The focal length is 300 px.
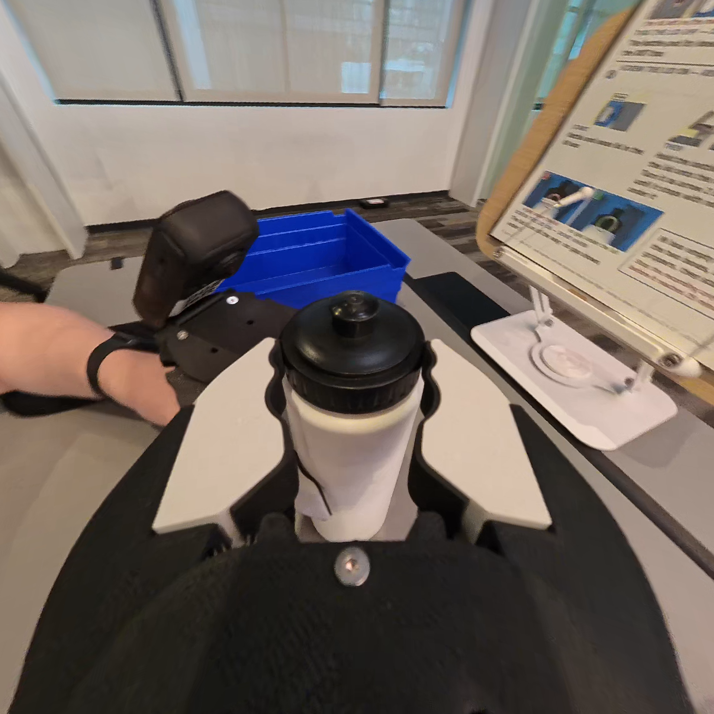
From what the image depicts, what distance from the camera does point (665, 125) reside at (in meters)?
0.25

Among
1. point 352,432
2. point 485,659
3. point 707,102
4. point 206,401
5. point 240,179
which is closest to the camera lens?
point 485,659

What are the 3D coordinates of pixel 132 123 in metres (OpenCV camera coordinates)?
(-1.502, -1.561, 2.001)

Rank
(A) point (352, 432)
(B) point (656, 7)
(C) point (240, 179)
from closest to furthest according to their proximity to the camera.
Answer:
(A) point (352, 432) < (B) point (656, 7) < (C) point (240, 179)

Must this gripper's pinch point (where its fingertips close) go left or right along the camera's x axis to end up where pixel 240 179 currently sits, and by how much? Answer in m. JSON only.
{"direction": "left", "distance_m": 0.955}

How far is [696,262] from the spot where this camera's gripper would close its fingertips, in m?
0.29

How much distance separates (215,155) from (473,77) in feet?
7.79

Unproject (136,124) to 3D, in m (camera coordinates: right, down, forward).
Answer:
(-1.483, -1.565, 2.012)

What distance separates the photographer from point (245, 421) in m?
0.08

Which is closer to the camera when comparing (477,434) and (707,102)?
(477,434)

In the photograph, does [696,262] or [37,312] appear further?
[37,312]

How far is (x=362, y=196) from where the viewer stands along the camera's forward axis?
9.708ft

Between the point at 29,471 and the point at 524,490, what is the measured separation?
16.86 inches

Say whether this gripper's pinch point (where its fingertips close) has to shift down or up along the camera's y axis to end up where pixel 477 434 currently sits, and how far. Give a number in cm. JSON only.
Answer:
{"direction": "down", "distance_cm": 2.7}

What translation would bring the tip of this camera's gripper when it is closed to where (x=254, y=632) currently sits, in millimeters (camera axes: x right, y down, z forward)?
(-13, 46, -103)

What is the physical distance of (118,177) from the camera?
2.14 meters

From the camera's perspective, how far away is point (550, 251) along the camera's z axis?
318mm

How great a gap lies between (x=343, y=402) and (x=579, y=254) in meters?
0.31

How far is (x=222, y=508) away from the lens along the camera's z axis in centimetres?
6.3

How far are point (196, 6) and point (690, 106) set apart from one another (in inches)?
111.16

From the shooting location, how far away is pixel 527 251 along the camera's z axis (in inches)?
13.31

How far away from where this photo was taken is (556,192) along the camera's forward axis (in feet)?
1.04

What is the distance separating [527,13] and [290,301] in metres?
3.35

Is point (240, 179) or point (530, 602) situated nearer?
point (530, 602)

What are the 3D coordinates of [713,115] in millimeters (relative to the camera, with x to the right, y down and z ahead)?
(270, -183, 227)

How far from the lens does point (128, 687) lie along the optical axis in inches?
1.51

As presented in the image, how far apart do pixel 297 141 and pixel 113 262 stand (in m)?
2.47
